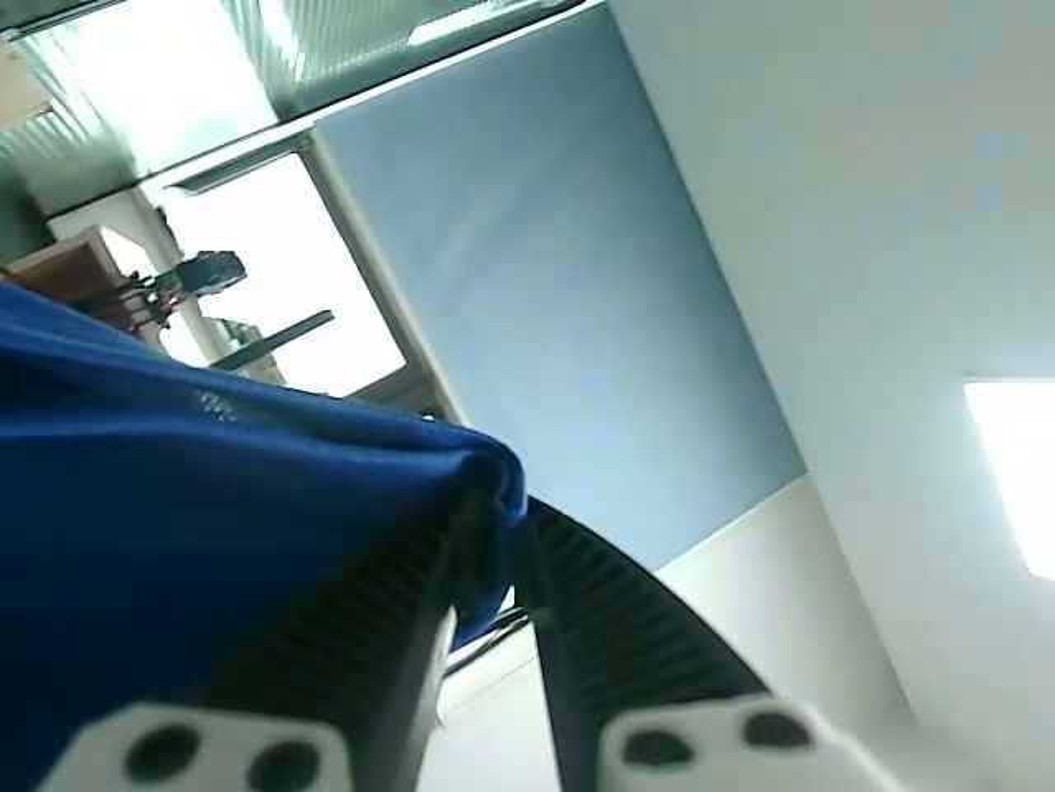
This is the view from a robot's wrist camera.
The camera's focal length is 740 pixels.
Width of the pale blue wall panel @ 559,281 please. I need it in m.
1.03 m

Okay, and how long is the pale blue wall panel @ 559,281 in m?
1.85 m

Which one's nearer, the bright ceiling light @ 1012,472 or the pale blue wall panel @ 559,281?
the bright ceiling light

